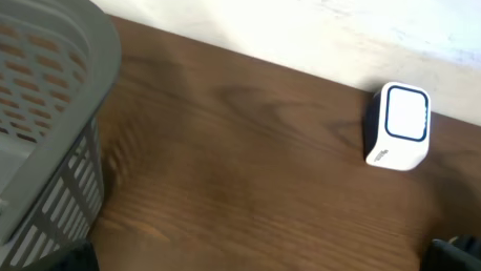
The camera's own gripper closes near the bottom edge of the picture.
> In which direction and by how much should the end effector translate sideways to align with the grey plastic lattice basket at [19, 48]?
left: 20.5 cm
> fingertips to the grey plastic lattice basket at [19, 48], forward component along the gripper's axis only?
22.5 cm
